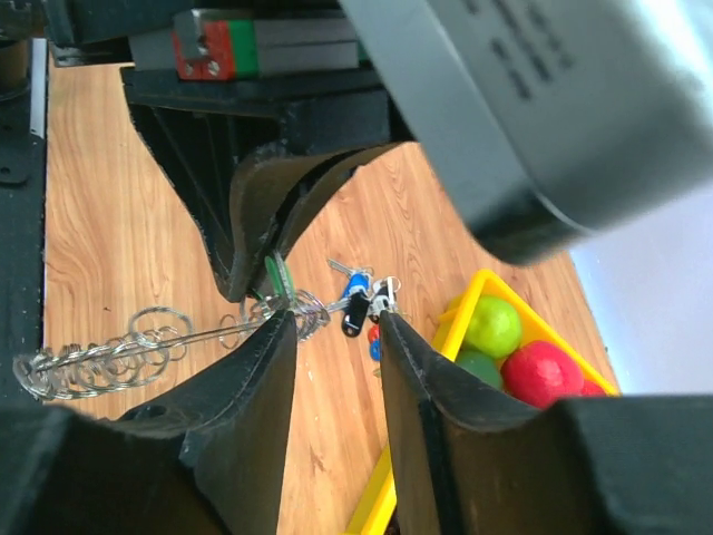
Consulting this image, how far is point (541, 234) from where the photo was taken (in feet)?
0.141

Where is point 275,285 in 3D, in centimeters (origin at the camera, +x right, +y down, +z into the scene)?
(-2.7, 0.6, 16.0)

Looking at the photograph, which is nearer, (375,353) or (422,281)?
(375,353)

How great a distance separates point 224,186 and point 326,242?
36.4 cm

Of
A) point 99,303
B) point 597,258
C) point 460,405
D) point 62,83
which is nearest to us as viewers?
point 460,405

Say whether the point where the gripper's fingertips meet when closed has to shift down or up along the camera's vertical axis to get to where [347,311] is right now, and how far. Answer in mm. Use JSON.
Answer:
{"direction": "down", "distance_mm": 27}

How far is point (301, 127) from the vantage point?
78 mm

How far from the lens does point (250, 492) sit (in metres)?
0.076

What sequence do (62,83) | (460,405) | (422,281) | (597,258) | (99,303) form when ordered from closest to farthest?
(460,405)
(99,303)
(62,83)
(422,281)
(597,258)

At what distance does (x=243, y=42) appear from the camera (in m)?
0.069

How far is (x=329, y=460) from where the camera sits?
1.369ft

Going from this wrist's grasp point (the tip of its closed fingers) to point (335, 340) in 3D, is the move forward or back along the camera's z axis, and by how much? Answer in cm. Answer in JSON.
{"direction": "forward", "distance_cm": 32.0}

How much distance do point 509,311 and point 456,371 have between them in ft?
1.464

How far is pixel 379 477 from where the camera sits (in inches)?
16.24

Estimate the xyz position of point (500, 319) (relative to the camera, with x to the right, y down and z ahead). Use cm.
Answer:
(15.2, 5.4, 50.8)

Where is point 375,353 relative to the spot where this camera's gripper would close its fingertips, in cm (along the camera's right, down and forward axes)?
(3.0, 7.0, 33.5)

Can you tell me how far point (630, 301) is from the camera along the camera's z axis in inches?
27.96

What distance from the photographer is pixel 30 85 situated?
1.294 feet

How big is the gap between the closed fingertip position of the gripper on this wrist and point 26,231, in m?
0.320

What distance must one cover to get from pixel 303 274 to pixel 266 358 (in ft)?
1.245

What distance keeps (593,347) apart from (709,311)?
0.148 meters

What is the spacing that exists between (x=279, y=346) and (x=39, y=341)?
1.007ft

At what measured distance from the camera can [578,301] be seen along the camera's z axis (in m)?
0.730

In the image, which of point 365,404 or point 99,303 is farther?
point 365,404

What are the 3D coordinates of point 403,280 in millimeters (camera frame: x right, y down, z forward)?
(54, 15, 551)

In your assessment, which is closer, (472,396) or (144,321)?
(472,396)
